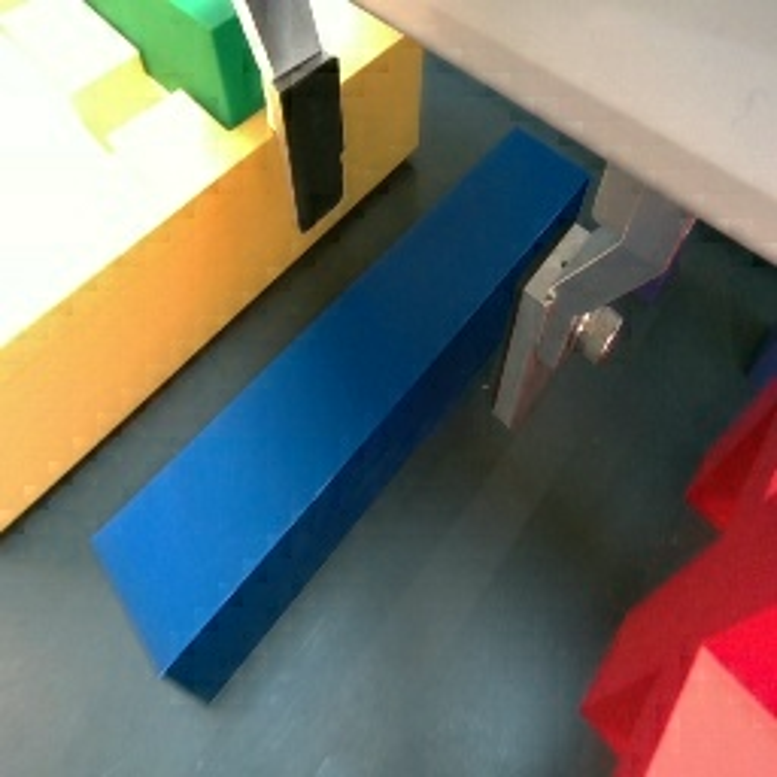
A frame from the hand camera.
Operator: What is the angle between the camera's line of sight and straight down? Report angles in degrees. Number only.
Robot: 34
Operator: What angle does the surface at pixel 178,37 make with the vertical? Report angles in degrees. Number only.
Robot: 3
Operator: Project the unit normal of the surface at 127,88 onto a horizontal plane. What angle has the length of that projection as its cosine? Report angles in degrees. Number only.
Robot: 2
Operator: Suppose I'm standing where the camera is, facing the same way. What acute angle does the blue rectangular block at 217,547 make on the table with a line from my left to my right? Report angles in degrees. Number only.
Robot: 46
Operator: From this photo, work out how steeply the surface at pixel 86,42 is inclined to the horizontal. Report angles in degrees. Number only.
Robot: 2
